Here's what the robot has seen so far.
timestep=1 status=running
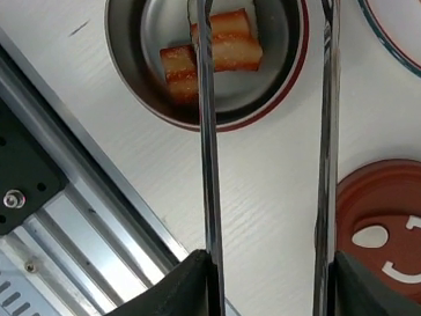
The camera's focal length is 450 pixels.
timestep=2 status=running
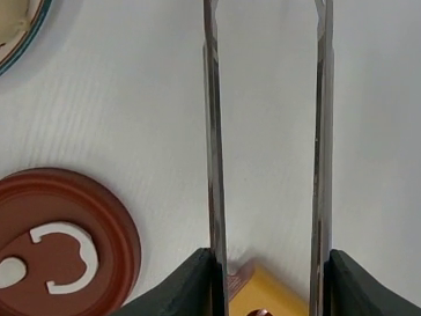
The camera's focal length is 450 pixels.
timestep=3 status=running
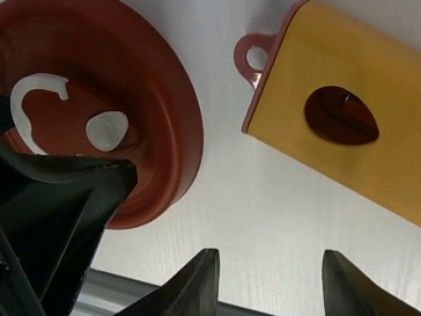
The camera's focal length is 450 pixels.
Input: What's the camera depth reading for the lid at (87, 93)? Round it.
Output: 21 centimeters.
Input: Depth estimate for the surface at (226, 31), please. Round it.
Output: 18 centimeters.
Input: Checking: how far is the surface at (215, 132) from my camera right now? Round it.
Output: 21 centimeters.
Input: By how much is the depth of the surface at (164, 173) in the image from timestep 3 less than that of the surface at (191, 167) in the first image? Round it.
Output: 12 centimeters.
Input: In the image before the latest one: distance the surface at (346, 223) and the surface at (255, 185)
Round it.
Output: 7 centimeters.
